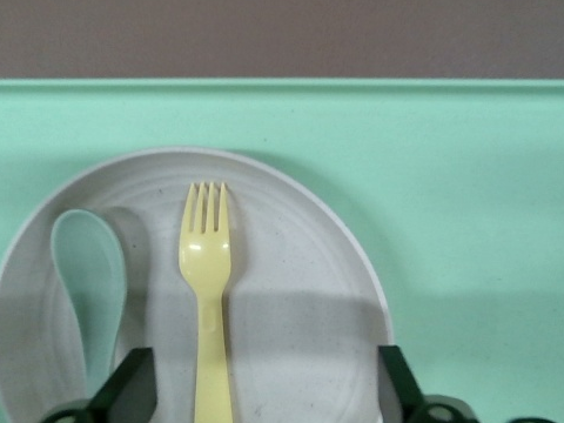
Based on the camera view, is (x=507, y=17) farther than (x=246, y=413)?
No

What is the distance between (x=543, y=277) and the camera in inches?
8.86

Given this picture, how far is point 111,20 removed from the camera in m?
0.23

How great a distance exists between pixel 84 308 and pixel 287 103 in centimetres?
15.0

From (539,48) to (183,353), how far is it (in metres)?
0.24

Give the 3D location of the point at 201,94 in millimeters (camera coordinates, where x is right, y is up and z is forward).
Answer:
(-41, 60, 233)

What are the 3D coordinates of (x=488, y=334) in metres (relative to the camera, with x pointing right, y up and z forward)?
(0.106, -0.063, 0.231)

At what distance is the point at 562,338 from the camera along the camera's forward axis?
8.97 inches

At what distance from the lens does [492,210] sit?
0.22 metres

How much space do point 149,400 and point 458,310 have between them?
15.7cm

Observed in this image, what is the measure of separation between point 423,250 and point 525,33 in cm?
11.8

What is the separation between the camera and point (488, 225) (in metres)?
0.23

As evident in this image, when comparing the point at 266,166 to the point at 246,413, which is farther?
the point at 246,413

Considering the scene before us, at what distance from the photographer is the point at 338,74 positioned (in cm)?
22.5

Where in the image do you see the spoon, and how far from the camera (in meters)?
[93, 274], 0.243 meters

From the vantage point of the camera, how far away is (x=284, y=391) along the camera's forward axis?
246mm

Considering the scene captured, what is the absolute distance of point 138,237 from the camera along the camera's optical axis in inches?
9.57
